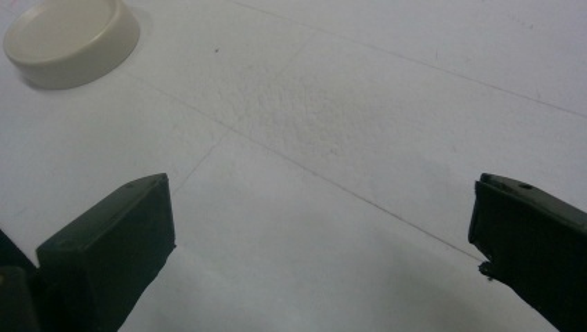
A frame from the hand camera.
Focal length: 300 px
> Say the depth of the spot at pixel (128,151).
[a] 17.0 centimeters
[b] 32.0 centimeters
a
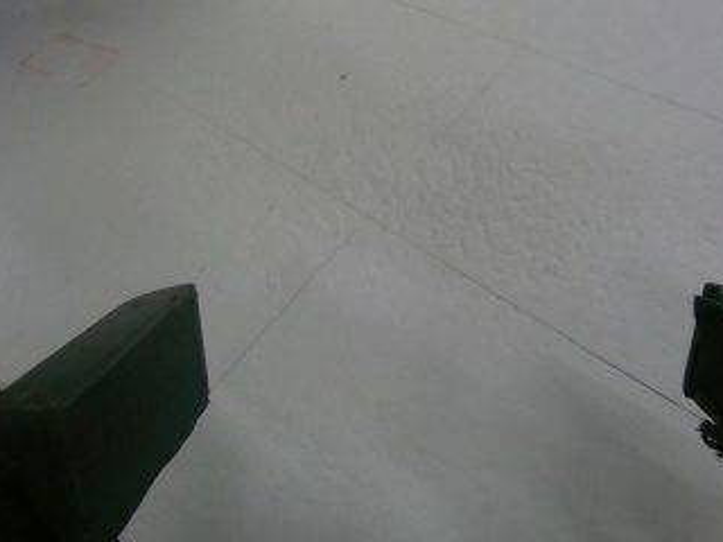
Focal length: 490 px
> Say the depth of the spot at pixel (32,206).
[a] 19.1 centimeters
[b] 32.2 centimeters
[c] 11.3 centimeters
a
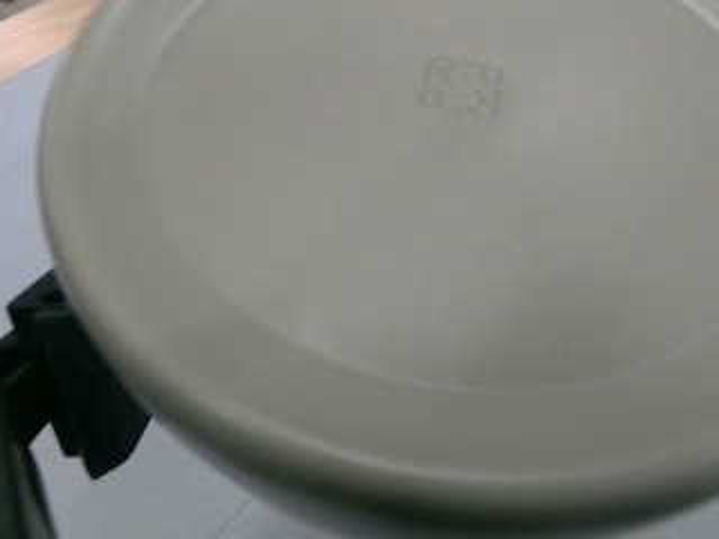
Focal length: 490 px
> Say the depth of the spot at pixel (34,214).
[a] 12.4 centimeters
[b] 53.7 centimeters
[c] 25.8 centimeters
c
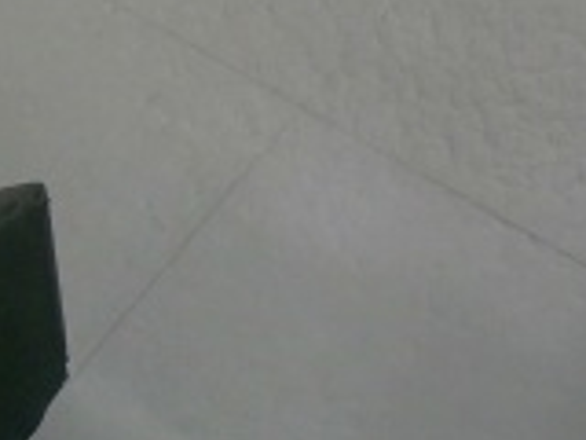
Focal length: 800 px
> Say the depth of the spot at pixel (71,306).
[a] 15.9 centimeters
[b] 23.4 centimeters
a
